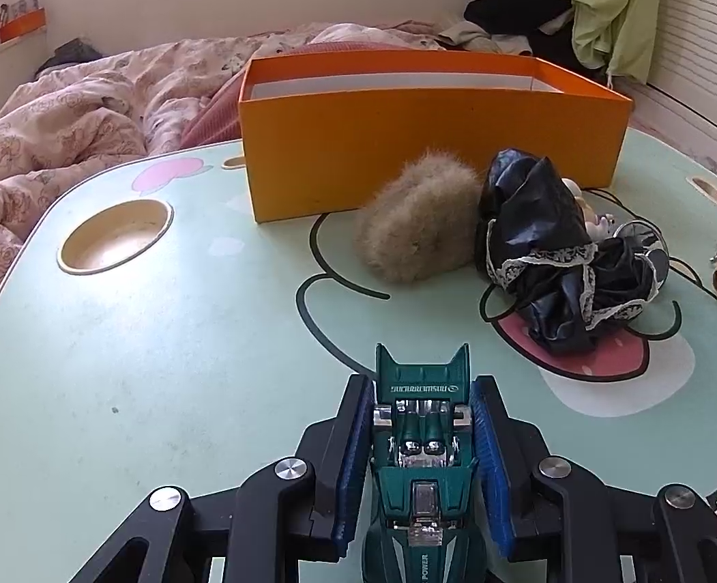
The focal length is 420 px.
camera-to-surface at <376, 145> distance:
19.6 cm
green toy car in view:
yes
